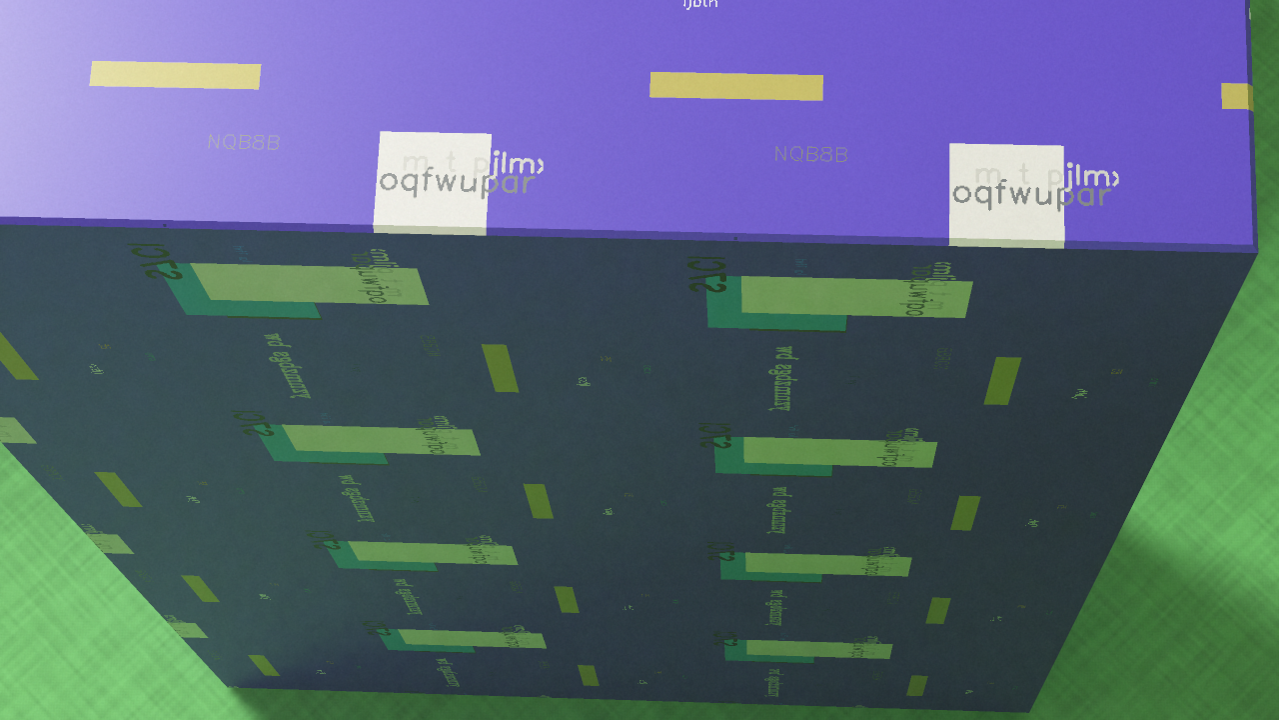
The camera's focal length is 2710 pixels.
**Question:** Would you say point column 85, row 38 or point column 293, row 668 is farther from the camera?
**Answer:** point column 293, row 668

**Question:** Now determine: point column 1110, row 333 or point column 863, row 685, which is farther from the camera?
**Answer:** point column 863, row 685

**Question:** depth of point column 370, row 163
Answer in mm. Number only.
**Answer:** 347

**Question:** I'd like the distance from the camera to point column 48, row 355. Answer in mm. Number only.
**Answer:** 398

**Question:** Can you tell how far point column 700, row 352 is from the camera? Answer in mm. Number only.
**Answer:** 385

